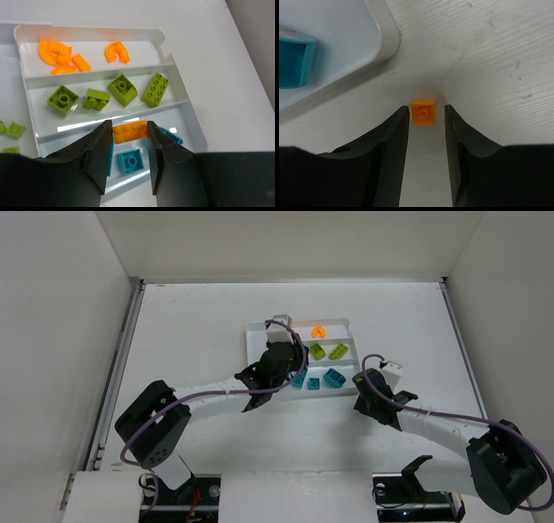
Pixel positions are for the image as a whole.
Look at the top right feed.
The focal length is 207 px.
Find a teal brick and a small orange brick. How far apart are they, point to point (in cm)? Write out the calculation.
Teal brick: at (287, 67), depth ≈ 13.5 cm
Small orange brick: at (423, 111), depth ≈ 14.9 cm
Gap across the image ≈ 9.5 cm
Depth gap = 14.9 − 13.5 = 1.4 cm
Total distance = √(gap across the image² + depth gap²) = √(9.5² + 1.4²) = 9.6 cm
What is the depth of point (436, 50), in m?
0.148
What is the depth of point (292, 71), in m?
0.139
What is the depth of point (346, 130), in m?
0.171
